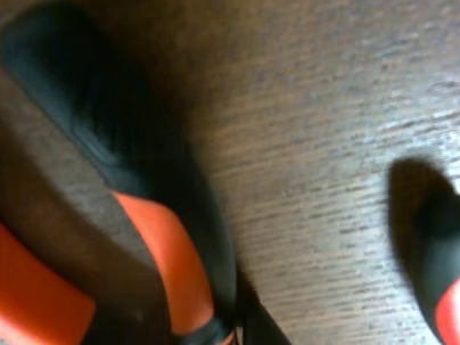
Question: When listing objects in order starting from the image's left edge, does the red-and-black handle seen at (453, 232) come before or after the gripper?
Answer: After.

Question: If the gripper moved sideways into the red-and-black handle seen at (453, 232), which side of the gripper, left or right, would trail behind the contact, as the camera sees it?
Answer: Left.

